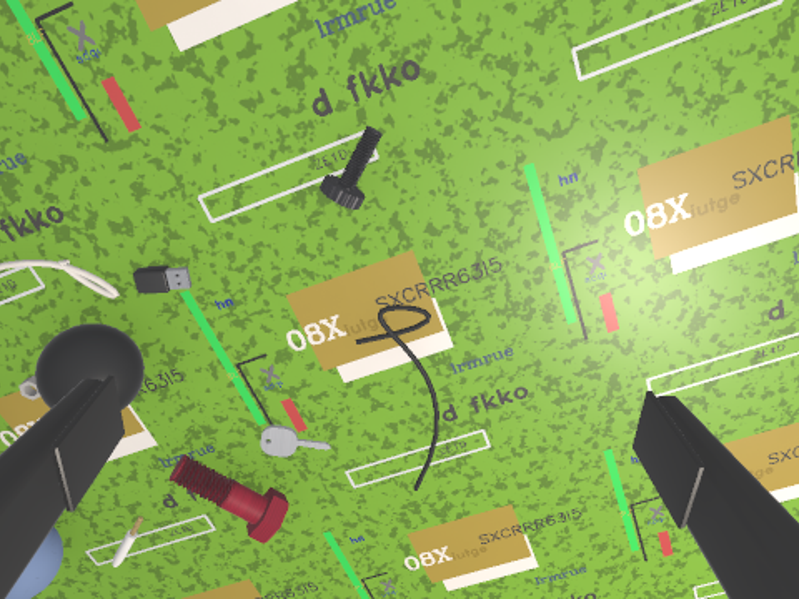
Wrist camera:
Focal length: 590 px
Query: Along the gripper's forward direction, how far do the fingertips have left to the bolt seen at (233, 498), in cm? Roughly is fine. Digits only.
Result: 21
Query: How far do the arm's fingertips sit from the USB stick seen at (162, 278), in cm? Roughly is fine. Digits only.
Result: 27
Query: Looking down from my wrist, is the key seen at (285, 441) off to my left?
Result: Yes.
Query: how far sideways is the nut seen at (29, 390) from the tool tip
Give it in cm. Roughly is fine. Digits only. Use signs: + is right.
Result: -23
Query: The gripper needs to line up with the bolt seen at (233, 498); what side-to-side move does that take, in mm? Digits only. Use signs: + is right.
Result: -104
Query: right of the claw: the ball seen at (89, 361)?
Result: No.
